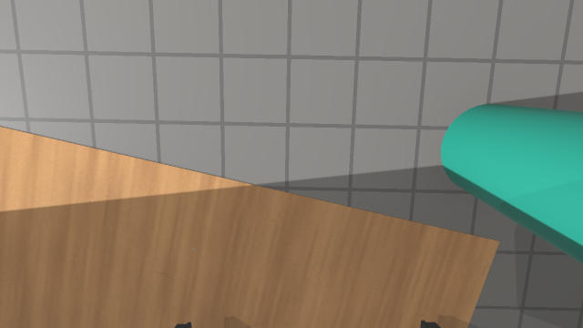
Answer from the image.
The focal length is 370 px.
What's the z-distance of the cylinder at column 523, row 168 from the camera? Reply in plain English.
From where the picture was taken, the cylinder at column 523, row 168 is about 7.4 cm away.
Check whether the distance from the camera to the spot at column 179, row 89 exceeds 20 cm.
Nope
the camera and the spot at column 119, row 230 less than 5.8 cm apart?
Nope
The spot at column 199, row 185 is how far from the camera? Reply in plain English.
The range from the camera to the spot at column 199, row 185 is 11.8 cm.
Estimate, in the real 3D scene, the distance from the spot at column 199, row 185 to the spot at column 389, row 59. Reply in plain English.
The segment joining the spot at column 199, row 185 and the spot at column 389, row 59 has a length of 6.9 cm.
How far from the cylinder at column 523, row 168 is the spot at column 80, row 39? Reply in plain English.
Measured point to point, the spot at column 80, row 39 and the cylinder at column 523, row 168 are 11.9 cm apart.
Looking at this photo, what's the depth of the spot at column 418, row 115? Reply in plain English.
The distance between the lens and the spot at column 418, row 115 is 11.3 cm.
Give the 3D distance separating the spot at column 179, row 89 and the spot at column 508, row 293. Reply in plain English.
distance from the spot at column 179, row 89 to the spot at column 508, row 293 is roughly 12.5 cm
